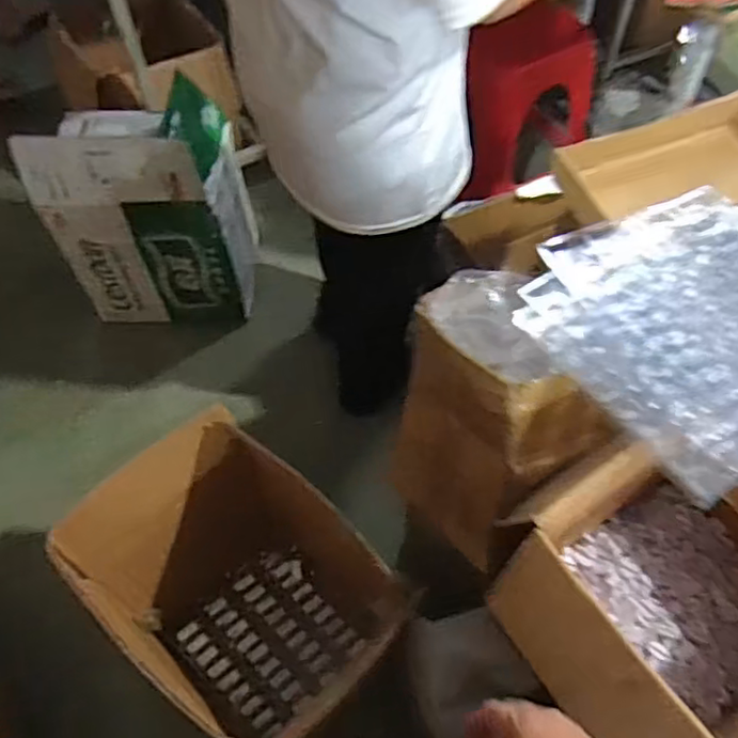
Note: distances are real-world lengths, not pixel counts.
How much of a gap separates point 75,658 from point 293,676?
1.127ft

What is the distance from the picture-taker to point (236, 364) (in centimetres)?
184.0

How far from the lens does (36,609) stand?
1128mm

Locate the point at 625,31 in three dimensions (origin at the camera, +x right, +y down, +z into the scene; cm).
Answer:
(74.5, -97.2, 200.7)

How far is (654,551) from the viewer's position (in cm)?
90.1

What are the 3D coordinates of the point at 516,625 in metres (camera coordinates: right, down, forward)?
(0.154, 0.268, 0.699)

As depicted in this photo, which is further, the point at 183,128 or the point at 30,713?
the point at 183,128

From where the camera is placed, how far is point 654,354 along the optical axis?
0.723 meters

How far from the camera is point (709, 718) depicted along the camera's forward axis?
766 millimetres

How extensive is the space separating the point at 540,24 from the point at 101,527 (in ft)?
4.323

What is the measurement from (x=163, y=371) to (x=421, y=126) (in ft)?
3.131

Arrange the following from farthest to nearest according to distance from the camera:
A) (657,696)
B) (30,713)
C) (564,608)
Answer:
(30,713)
(564,608)
(657,696)

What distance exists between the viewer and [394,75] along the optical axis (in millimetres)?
840

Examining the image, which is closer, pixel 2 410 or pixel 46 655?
pixel 46 655

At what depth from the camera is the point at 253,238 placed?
176.2 cm

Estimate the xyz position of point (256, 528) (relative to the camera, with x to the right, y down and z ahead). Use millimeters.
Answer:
(-206, 301, 1316)

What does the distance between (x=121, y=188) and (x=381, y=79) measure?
66.5 cm

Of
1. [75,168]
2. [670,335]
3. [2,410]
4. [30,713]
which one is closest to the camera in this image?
[670,335]

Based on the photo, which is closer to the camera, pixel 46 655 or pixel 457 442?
pixel 457 442

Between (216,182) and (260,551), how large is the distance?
2.371ft

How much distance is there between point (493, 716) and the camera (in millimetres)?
492

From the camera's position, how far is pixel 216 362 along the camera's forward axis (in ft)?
6.059

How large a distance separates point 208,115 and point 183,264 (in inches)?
11.75
